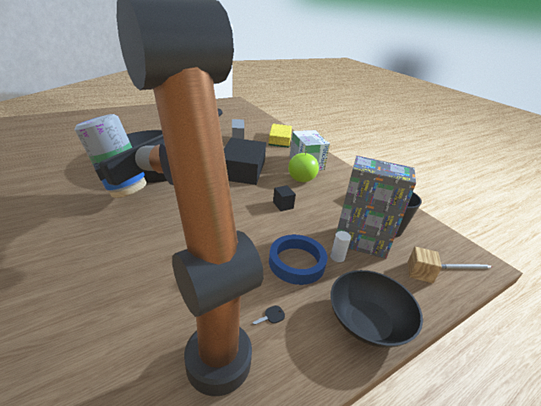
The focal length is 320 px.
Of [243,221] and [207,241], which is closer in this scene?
[207,241]

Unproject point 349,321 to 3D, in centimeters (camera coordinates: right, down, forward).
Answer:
(11.7, 17.6, 46.9)

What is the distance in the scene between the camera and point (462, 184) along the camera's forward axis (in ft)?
7.28

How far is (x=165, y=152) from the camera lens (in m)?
0.46

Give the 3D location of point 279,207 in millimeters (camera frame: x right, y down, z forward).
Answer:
(20, 10, 695)

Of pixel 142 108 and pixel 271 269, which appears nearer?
pixel 271 269

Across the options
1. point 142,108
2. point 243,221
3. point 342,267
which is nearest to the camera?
point 342,267

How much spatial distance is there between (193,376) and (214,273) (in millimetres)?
163

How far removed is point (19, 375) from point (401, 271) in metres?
0.57

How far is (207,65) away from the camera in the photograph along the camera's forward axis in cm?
23.8

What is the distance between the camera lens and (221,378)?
357mm

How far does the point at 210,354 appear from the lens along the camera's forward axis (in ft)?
1.16

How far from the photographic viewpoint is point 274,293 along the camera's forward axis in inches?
19.98

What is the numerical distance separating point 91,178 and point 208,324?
0.58 metres

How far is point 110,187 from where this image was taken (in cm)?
62.0

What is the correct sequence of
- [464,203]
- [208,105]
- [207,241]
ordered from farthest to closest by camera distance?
[464,203]
[207,241]
[208,105]

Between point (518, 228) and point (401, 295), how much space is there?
5.963ft

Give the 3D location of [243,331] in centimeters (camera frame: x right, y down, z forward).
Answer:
(-3.5, 16.6, 40.7)

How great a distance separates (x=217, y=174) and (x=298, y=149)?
0.61 m

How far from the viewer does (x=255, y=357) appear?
16.42 inches

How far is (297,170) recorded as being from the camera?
768 millimetres

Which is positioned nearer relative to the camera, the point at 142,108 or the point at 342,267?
the point at 342,267

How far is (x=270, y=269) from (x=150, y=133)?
0.57 metres
